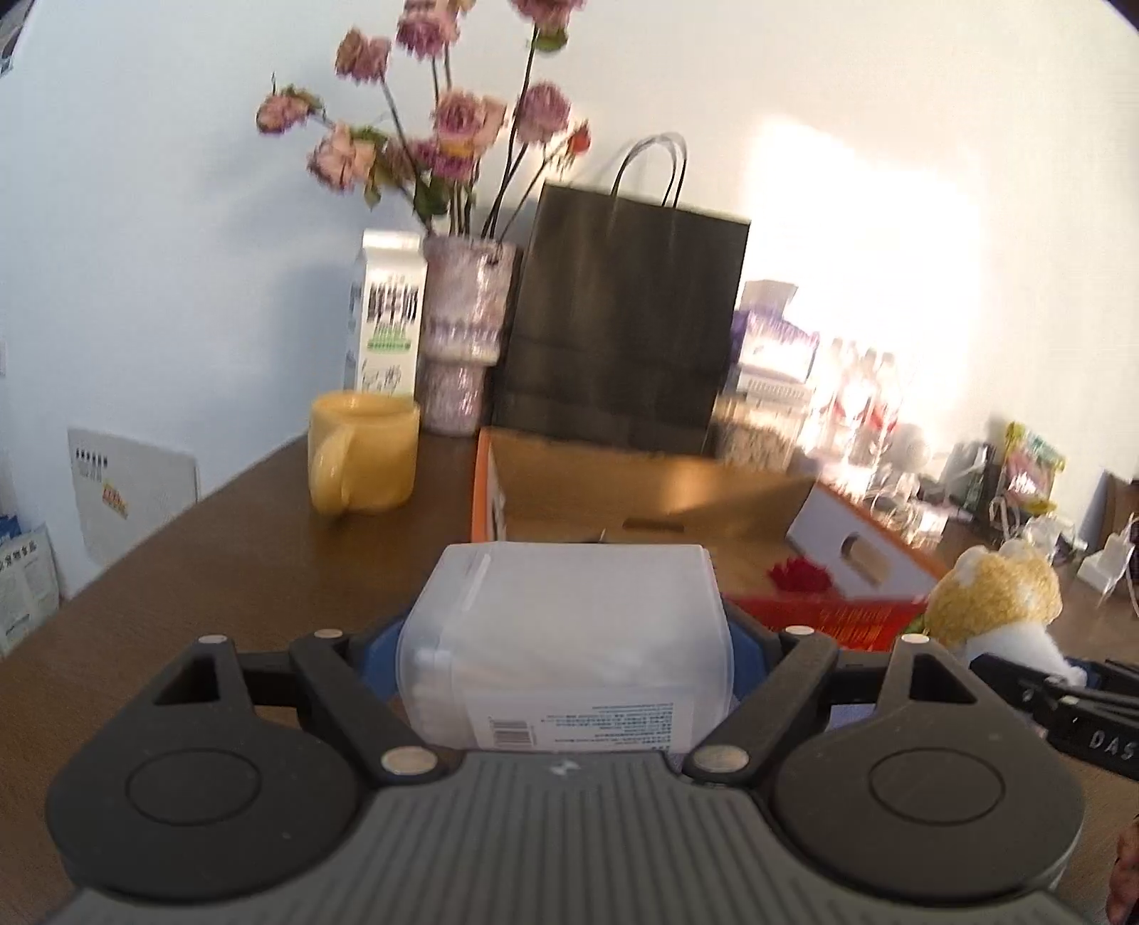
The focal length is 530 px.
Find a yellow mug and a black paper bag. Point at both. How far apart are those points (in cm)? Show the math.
Yellow mug: pixel (361, 435), depth ≈ 38.7 cm
Black paper bag: pixel (618, 345), depth ≈ 61.2 cm
Gap across the image ≈ 25.1 cm
Depth gap = 61.2 − 38.7 = 22.5 cm
Distance = √(gap across the image² + depth gap²) = √(25.1² + 22.5²) = 33.7 cm
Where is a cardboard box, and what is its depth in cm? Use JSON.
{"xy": [539, 489], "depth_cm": 45.6}
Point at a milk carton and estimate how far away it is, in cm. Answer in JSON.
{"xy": [393, 267], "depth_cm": 52.9}
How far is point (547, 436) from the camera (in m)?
0.644
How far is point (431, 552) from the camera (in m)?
0.376
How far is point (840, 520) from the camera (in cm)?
44.1
